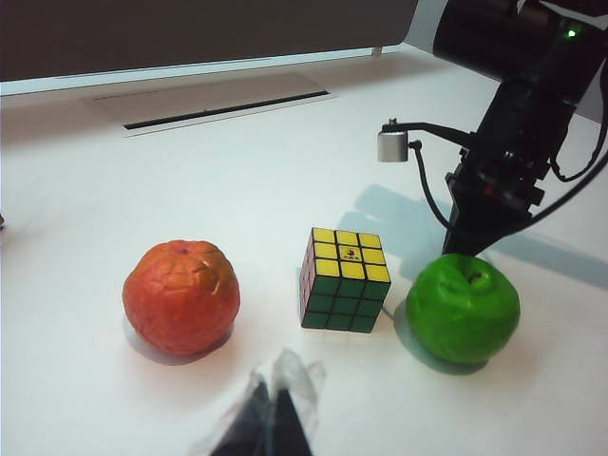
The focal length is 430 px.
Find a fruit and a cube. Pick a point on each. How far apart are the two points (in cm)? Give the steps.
Fruit: pixel (180, 292), depth ≈ 26.0 cm
Cube: pixel (345, 277), depth ≈ 30.9 cm
Difference across the image ≈ 10.3 cm
Depth difference = 30.9 − 26.0 = 4.9 cm
Total distance = √(difference across the image² + depth difference²) = √(10.3² + 4.9²) = 11.4 cm
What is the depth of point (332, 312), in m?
0.329
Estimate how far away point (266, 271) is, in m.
0.381
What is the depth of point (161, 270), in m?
0.266
